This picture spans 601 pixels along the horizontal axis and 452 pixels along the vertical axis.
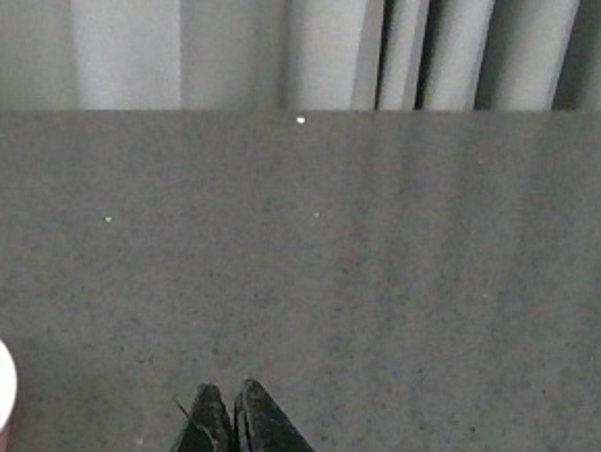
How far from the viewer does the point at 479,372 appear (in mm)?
465

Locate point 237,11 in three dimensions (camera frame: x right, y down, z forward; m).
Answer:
(-0.052, -0.174, 0.671)

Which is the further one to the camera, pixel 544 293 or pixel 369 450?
pixel 544 293

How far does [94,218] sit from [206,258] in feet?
0.296

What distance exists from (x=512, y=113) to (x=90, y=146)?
1.214ft

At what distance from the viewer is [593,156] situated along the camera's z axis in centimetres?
69.8

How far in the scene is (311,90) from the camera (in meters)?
0.711

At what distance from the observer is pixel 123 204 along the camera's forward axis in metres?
0.579

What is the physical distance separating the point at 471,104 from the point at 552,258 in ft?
0.718

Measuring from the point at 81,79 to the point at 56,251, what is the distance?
0.221 meters

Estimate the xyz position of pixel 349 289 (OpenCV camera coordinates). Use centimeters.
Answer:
(2.8, 3.9, 51.7)

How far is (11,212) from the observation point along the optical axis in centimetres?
55.6

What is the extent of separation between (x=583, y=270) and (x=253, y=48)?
31.3 cm

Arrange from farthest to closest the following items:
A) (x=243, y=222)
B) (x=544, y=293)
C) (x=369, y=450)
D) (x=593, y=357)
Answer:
(x=243, y=222) > (x=544, y=293) > (x=593, y=357) > (x=369, y=450)

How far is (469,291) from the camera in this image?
527 mm

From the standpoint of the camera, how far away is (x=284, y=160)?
2.148 feet

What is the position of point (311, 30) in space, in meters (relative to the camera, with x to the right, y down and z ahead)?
(0.008, -0.158, 0.675)

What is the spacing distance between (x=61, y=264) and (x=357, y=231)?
7.88 inches

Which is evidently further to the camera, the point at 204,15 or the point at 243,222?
the point at 204,15

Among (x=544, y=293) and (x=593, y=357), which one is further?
(x=544, y=293)

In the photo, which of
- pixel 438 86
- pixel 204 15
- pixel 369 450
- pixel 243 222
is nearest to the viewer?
pixel 369 450

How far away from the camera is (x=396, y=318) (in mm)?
498

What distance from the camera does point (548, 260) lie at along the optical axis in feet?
1.848
